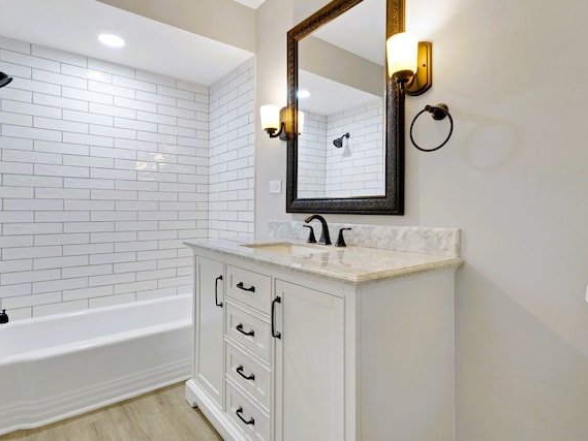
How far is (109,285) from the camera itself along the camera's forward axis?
8.86 feet

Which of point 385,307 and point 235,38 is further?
point 235,38

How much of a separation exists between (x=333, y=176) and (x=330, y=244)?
0.39m

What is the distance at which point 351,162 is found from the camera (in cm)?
177

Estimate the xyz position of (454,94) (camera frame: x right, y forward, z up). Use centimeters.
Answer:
(66, 136, 52)

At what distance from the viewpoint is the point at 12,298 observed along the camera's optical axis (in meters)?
2.32

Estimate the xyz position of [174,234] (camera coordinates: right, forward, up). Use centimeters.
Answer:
(-110, 303, -13)

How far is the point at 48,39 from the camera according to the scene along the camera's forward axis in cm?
230

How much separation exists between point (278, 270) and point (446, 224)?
73cm

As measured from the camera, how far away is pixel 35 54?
2.37 m

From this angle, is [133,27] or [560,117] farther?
[133,27]

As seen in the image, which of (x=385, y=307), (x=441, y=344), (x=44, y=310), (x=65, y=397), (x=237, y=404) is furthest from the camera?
(x=44, y=310)

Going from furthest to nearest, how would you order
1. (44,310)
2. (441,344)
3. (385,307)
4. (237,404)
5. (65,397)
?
(44,310) → (65,397) → (237,404) → (441,344) → (385,307)

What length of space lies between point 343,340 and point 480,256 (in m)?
0.67

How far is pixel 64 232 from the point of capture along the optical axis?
2.51m

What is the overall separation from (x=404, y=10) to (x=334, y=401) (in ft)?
5.42

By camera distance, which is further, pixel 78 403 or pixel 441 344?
pixel 78 403

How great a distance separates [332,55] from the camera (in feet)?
6.26

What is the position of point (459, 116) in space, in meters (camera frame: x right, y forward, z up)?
(0.67, 1.34, 0.42)

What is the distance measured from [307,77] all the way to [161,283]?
6.97 ft

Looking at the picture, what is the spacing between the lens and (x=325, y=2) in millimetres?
1954

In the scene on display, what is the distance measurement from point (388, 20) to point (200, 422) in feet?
7.47

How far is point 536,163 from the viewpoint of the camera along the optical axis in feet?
3.73
